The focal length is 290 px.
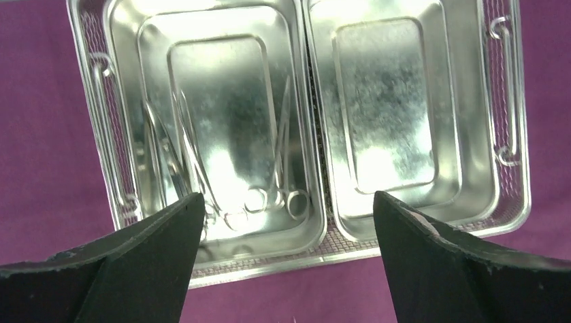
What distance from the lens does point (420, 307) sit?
93 millimetres

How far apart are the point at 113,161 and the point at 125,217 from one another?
4.5 cm

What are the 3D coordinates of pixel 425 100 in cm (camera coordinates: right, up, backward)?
(14.3, 6.2, -29.9)

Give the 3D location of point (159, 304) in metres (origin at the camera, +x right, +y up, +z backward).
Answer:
(-0.042, -0.048, -0.099)

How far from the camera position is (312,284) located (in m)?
0.314

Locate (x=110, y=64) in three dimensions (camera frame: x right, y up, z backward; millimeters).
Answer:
(-137, 76, -232)

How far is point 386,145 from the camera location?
0.983ft

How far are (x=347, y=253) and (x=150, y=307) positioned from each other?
7.32 inches

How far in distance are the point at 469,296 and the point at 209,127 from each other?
26.1cm

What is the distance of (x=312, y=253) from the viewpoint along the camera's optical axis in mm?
251

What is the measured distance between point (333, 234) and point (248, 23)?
214 mm

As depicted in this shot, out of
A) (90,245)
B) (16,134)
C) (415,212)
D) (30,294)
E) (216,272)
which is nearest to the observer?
(30,294)

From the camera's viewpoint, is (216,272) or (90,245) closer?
(90,245)

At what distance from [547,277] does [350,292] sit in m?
0.299

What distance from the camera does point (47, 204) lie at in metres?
0.291

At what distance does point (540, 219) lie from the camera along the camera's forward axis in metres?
0.325

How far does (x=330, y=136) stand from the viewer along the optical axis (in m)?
0.296

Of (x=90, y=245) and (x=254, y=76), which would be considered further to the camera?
(x=254, y=76)

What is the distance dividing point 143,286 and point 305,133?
0.742 feet

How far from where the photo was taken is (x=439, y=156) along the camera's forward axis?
0.305 meters

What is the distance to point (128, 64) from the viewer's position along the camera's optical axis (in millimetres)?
265

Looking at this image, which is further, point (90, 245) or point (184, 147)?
point (184, 147)

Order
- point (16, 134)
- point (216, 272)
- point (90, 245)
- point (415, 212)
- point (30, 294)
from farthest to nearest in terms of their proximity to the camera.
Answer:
point (16, 134) → point (216, 272) → point (415, 212) → point (90, 245) → point (30, 294)
